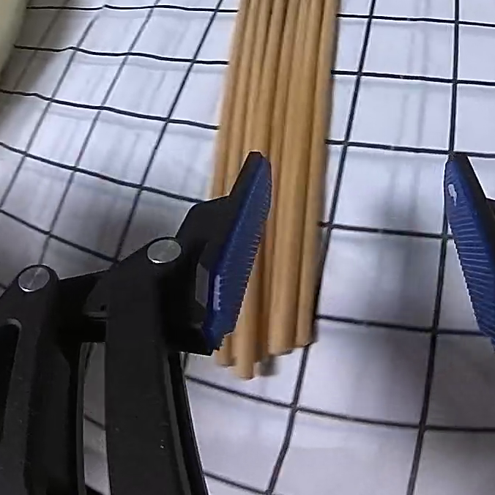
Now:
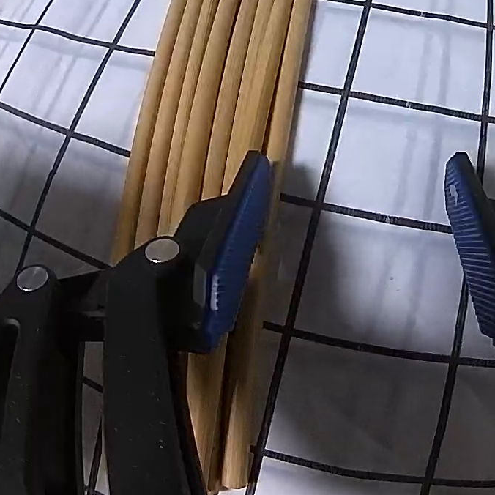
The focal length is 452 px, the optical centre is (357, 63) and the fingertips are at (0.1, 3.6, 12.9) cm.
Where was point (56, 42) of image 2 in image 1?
[147, 62]
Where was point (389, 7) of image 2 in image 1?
[387, 17]
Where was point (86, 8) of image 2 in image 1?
[168, 37]
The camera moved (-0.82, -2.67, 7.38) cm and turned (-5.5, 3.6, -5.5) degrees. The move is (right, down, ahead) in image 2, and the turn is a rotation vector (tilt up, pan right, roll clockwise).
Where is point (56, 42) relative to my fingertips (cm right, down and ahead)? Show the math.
Same point in image 1: (147, 62)
Lens distortion: too large to triangulate
Depth by eye ≈ 16.0 cm
Right of the camera ≈ -12.8 cm
Down from the camera ≈ -0.9 cm
From the fingertips = (right, down, depth) - fingertips = (-12.8, -0.9, 16.0) - (0.1, 3.6, 12.9) = (-12.9, -4.5, 3.1) cm
Would closing now pinch that exact spot? no
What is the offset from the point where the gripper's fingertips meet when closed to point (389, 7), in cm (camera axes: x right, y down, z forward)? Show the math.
Same point in image 1: (387, 17)
Lens distortion: small
Corrected for the turn = (387, 17) rotated by (5.5, -3.6, 5.5) degrees = (365, -25)
Parallax in y = -25 - 7 = -32 px
Pixels from centre = -25 - 63 = -88 px
Depth = (focal length · move down - pixels from centre · move ahead) / parallax = (452 · (-2.67) - (-88) · 7.38) / (-32) = (-1206.84 - (-649.44)) / (-32) = -557.4 / (-32) = 17.4 cm
Right of the camera = (x - centre x) · depth / focal length = (389 - 357) · 17.4 / 452 = 1.2 cm
Down from the camera = (y - centre y) · depth / focal length = (7 - 63) · 17.4 / 452 = -2.2 cm
From the fingertips = (right, down, depth) - fingertips = (1.2, -2.2, 17.4) - (0.1, 3.6, 12.9) = (1.1, -5.8, 4.5) cm
Would closing now pinch that exact spot? no
